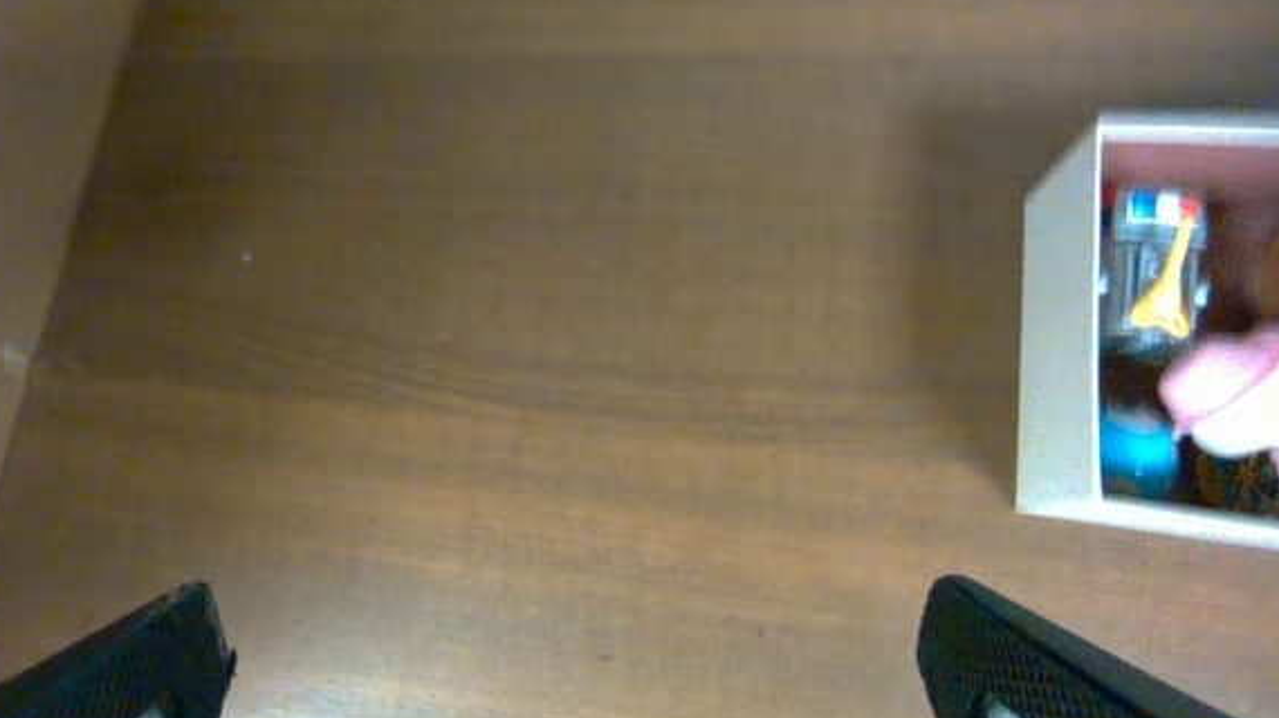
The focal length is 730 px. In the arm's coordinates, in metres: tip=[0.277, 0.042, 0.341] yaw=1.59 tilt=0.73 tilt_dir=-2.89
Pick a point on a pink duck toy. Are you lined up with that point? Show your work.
Pink duck toy: at (1230, 382)
Where the gripper would land if lowered straight down: (696, 565)
Gap right in the picture ~ 0.251 m
Gap up in the picture ~ 0.086 m
Picture right, in the arm's axes = (cos(yaw), sin(yaw)) = (cos(1.59), sin(1.59)) = (-0.019, 1.000)
Picture up, in the arm's axes = (-sin(yaw), cos(yaw)) = (-1.000, -0.019)
Move = gap right * picture right + gap up * picture up = 0.251 * (-0.019, 1.000) + 0.086 * (-1.000, -0.019) = (-0.091, 0.249) m
Goal = tip + move = (0.277, 0.042) + (-0.091, 0.249) = (0.186, 0.291) m
Distance to move = sqrt((-0.091)**2 + 0.249**2) = 0.265 m
Lined up (within 0.02 m)? 0.265 >= 0.02, so no
